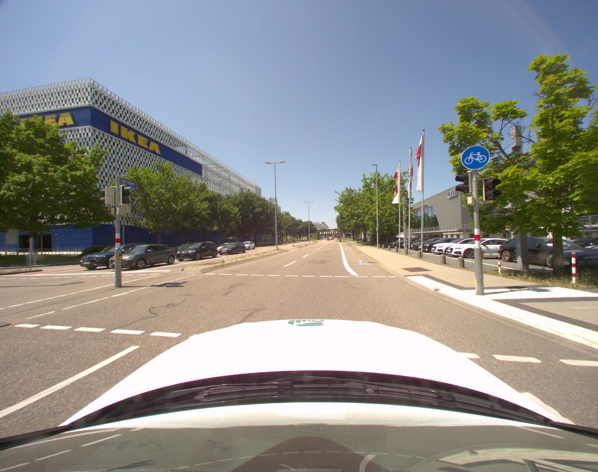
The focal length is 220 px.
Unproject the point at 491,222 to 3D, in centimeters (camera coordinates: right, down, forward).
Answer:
(657, -42, 780)

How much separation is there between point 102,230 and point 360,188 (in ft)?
149

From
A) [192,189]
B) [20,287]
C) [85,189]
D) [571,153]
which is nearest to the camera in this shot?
[571,153]

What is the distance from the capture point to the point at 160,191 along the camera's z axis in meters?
29.6

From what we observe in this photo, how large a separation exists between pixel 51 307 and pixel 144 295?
1.71m

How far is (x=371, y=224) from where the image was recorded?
29.1 meters

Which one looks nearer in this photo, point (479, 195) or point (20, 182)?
point (479, 195)

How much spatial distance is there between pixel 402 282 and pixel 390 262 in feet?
19.7

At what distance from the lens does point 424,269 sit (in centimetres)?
982

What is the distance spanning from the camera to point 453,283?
6.85m

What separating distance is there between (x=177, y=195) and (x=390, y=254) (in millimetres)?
29254

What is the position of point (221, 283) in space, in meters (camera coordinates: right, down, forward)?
(-2.80, 1.64, 7.68)

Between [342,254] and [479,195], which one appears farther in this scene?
[342,254]

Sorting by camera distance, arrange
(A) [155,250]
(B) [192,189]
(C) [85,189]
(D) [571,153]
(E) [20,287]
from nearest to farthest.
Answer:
(D) [571,153] < (E) [20,287] < (A) [155,250] < (C) [85,189] < (B) [192,189]

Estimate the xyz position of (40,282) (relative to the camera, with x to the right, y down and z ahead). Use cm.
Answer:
(-1115, 201, 949)

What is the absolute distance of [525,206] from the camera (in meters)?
6.21

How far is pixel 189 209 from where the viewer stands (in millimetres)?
34892

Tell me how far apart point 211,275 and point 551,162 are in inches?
480

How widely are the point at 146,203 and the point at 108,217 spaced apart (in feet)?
14.8

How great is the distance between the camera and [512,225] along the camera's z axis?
7111 millimetres

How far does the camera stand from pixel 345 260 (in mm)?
15398

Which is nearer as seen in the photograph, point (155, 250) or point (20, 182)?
point (155, 250)

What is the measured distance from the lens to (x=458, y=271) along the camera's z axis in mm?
8771
